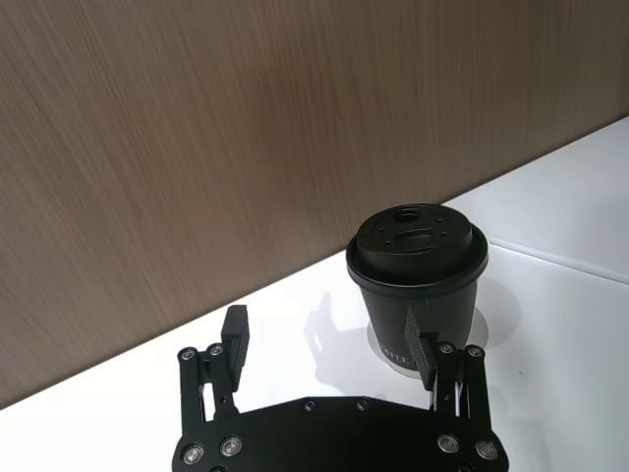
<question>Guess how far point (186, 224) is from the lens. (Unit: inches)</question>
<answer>About 13.8 in.</answer>
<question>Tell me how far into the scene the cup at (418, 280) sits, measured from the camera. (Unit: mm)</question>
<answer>About 209 mm.</answer>
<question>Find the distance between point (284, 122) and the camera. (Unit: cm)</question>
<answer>About 35.6 cm.</answer>
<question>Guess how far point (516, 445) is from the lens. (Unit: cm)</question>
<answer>About 21.1 cm.</answer>
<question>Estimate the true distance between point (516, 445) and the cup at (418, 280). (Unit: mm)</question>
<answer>About 107 mm.</answer>
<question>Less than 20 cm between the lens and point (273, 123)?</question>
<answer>No.</answer>
